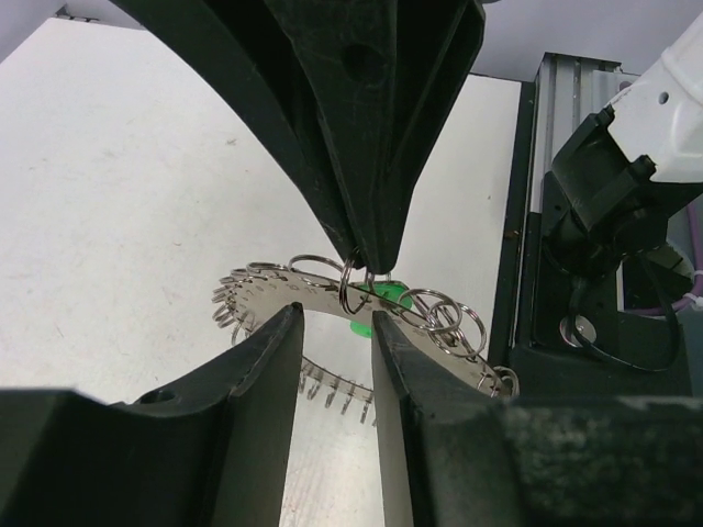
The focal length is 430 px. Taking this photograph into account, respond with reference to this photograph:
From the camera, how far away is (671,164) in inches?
10.01

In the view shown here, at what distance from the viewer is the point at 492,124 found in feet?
1.655

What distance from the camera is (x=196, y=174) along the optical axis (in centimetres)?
48.2

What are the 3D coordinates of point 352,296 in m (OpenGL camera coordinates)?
(0.001, -0.010, -0.152)

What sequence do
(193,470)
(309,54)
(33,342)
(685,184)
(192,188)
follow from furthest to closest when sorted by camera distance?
1. (192,188)
2. (33,342)
3. (685,184)
4. (309,54)
5. (193,470)

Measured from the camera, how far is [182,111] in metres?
0.535

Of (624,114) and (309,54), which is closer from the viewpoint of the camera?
(309,54)

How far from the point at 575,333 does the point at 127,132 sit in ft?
1.747

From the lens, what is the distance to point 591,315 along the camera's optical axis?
1.224ft

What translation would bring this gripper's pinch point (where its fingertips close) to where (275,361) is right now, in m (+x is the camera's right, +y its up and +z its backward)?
(-0.012, -0.004, 0.049)

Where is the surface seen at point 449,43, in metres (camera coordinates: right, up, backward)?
(0.027, 0.061, -0.117)

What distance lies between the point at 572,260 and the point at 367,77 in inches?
14.08

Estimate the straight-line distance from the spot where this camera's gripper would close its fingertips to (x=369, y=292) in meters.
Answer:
0.015

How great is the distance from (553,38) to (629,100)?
337 millimetres

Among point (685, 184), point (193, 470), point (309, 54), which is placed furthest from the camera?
point (685, 184)

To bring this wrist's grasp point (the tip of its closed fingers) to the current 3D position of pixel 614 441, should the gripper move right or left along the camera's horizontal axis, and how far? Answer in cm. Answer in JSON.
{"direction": "right", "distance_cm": 2.5}

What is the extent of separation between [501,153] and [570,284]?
17.4cm

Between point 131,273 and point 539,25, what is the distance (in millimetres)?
556

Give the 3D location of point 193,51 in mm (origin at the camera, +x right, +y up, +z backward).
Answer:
(-31, 43, -84)

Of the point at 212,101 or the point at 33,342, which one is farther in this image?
the point at 212,101

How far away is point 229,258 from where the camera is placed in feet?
1.394

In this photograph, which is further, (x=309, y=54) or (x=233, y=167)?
(x=233, y=167)

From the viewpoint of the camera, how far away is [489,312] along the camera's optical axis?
0.388 metres

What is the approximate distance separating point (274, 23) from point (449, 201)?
38.5 cm

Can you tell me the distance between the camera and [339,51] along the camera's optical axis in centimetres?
7.5

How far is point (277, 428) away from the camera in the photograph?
102 millimetres

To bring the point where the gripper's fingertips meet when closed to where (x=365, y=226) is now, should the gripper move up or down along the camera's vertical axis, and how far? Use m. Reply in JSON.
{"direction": "up", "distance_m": 0.029}
